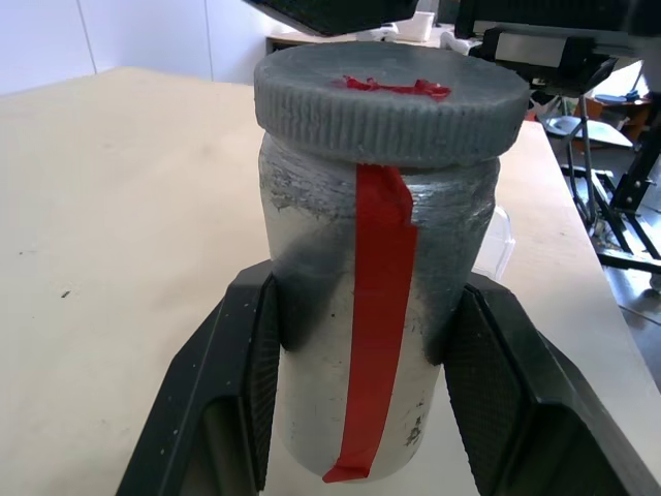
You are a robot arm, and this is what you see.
the lid seen at (384,102) distance to camera: 5.7 centimeters
distance from camera to the jar seen at (355,340): 7.5 centimeters
distance from camera to pixel (278,173): 6.8 centimeters
pixel (385,193) depth estimate: 6.2 centimeters
dist the lid seen at (384,102) to pixel (287,333): 5.1 centimeters
pixel (589,399) camera distance: 6.2 centimeters
pixel (287,333) distance to camera: 8.6 centimeters
Euclidean distance pixel (244,279) to pixel (278,173): 2.5 centimeters
